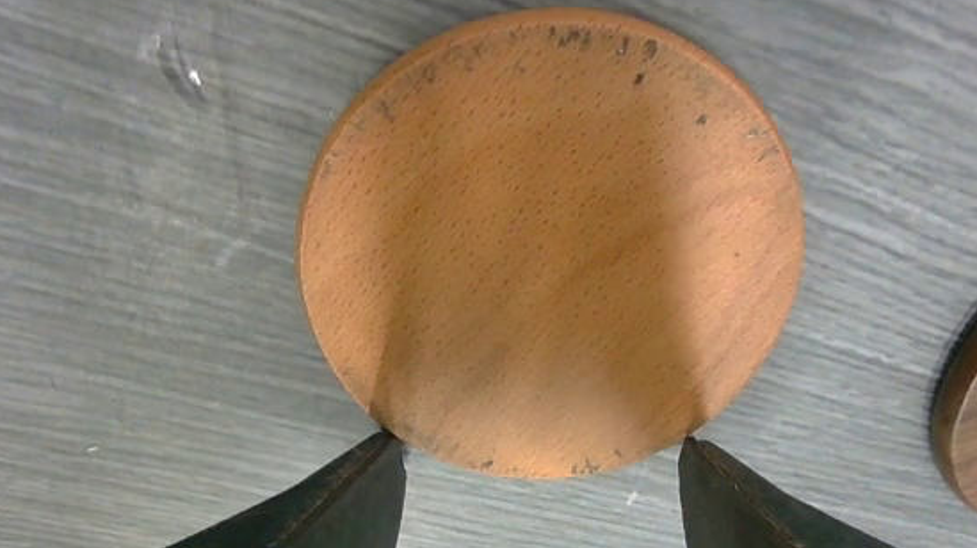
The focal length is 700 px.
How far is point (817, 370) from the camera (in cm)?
14.8
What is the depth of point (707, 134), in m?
0.105
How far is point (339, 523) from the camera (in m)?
0.104
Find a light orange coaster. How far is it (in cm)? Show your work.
Pixel: (552, 230)
Opposite edges: (325, 354), (774, 130)
Size in the image = √((774 - 325)² + (354 - 130)²) = 502 px
Actual size ≈ 8.4 cm
Distance from the camera = focal length × actual size / size in the image = 700 × 8.4 / 502 = 11.7 cm
